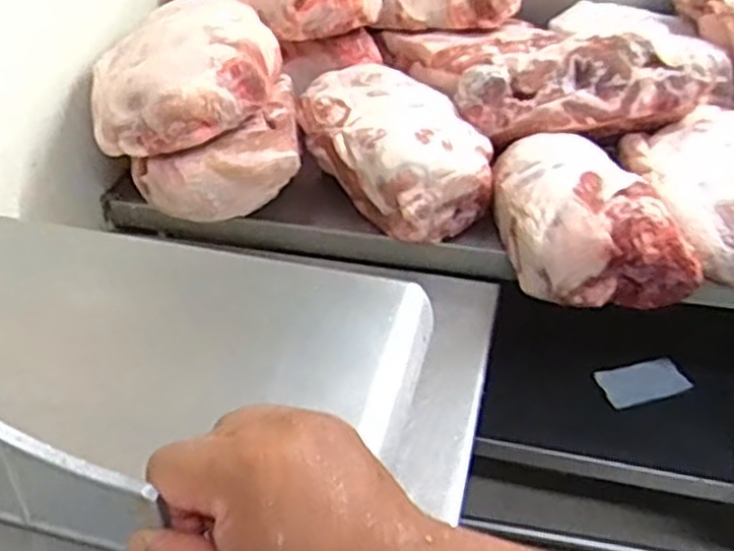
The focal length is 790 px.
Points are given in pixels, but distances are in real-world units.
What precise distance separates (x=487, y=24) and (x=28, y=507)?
1.181 metres

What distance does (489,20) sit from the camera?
1.331 metres

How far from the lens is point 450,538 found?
1.031 feet

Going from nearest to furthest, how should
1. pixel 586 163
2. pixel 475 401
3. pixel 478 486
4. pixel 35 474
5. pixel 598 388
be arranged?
pixel 35 474, pixel 475 401, pixel 586 163, pixel 598 388, pixel 478 486

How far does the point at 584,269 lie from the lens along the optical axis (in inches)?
36.36

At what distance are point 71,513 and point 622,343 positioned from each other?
1450 millimetres

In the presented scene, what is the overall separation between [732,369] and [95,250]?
1312mm

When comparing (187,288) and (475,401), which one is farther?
(475,401)

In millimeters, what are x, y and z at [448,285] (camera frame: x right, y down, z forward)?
(114, 14, 1109)

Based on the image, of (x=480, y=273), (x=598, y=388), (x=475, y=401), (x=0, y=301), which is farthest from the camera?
(x=598, y=388)

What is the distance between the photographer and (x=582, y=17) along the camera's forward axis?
1.440 m

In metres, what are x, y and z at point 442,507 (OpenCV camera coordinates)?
(0.077, 0.239, 0.811)

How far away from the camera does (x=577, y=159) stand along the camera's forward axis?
1.028 m

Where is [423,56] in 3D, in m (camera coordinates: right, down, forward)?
(0.095, -0.366, 1.319)

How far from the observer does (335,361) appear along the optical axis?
43.7 centimetres

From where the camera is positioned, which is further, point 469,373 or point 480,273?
point 480,273

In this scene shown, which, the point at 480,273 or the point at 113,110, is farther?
the point at 480,273

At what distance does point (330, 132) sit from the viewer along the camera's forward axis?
3.653ft

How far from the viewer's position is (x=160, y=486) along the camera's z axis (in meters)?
0.305

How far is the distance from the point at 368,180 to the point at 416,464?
1.363ft

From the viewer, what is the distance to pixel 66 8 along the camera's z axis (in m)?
1.041

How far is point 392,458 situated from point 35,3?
723 mm

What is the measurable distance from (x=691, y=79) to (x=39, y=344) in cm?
99.3
